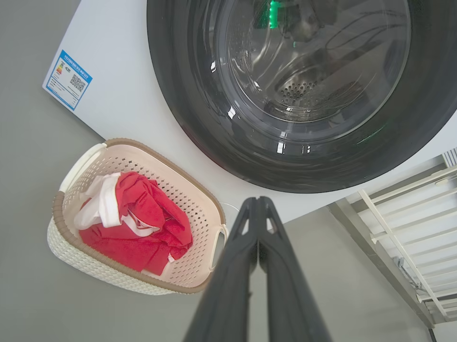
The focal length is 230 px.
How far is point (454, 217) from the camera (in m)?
1.57
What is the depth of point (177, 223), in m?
0.55
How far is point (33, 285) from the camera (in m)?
0.35
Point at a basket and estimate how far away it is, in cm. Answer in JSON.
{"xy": [188, 270], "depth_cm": 52.5}
